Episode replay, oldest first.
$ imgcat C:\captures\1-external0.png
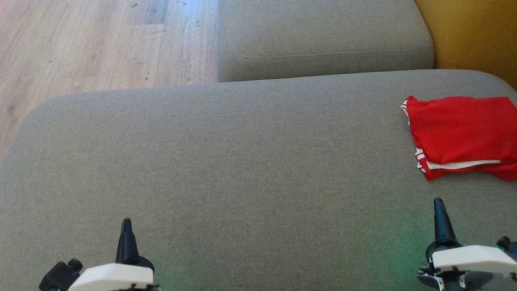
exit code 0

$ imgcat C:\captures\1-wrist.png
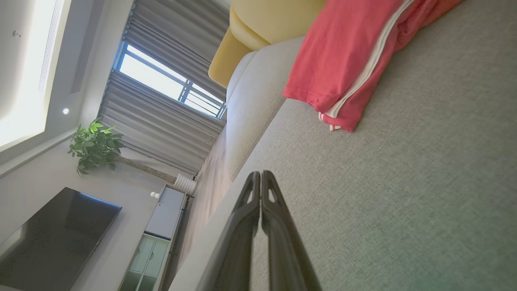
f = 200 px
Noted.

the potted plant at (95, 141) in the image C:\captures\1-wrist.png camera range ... 2.8 m
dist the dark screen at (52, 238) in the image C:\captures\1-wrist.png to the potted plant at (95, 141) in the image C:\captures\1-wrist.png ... 1.5 m
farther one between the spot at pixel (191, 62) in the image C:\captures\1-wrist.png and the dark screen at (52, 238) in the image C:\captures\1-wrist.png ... the spot at pixel (191, 62) in the image C:\captures\1-wrist.png
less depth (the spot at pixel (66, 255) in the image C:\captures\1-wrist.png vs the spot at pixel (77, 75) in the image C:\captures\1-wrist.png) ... the spot at pixel (66, 255) in the image C:\captures\1-wrist.png
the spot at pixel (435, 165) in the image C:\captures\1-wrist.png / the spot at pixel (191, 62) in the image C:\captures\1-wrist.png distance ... 3.8 m
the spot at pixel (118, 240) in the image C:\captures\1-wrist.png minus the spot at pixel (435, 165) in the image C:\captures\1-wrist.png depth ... 2.2 m
